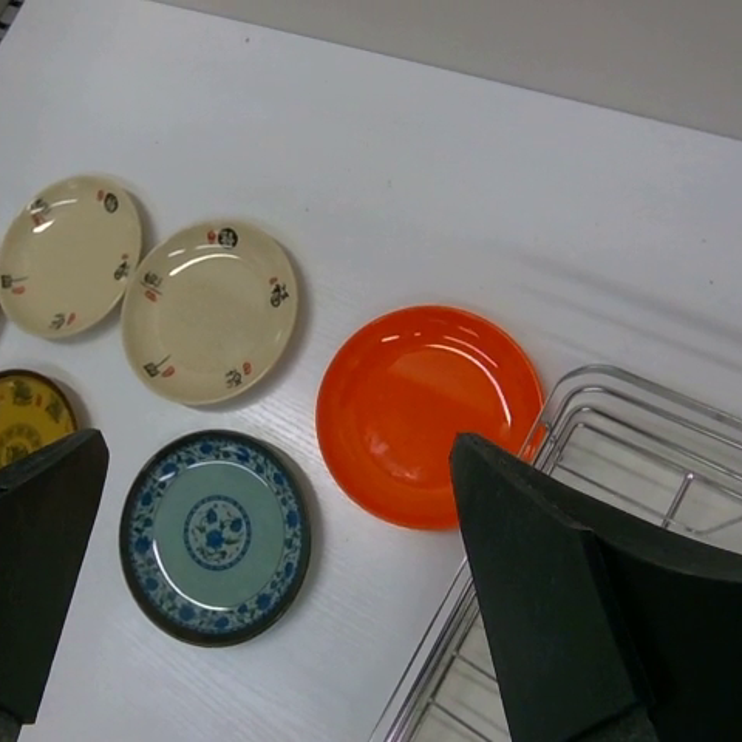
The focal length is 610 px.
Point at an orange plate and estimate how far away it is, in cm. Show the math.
Location: (428, 374)
Edges: (348, 493), (494, 325)
Span in the image = sqrt((494 - 348)^2 + (493 - 325)^2) = 223 px
Physical span ≈ 15.1 cm
Distance = focal length * physical span / span in the image = 610 * 15.1 / 223 = 41.3 cm
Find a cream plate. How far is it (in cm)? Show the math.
Location: (71, 248)
Edges: (11, 319), (127, 195)
Span in the image = sqrt((127 - 11)^2 + (319 - 195)^2) = 170 px
Physical span ≈ 15.4 cm
Distance = focal length * physical span / span in the image = 610 * 15.4 / 170 = 55.3 cm
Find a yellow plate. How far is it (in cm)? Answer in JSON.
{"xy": [13, 413], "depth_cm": 52.6}
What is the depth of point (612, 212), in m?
0.42
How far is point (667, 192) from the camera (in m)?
0.41
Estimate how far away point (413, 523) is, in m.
0.40
